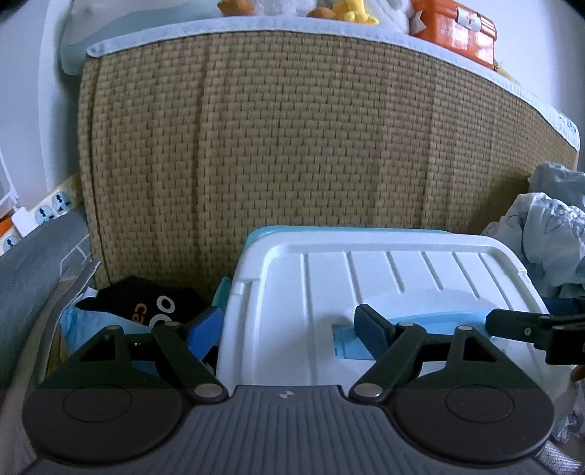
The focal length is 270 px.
please estimate depth for point (289, 248)
Use cm. Number only. -> 19.6
What's the depth of point (207, 100) in this frame, in cm? Number only. -> 30.5
Camera distance of point (257, 25), in cm? Number only. -> 27.2
From where this photo was taken, how far away is point (328, 252), in cm? Number only. -> 19.9
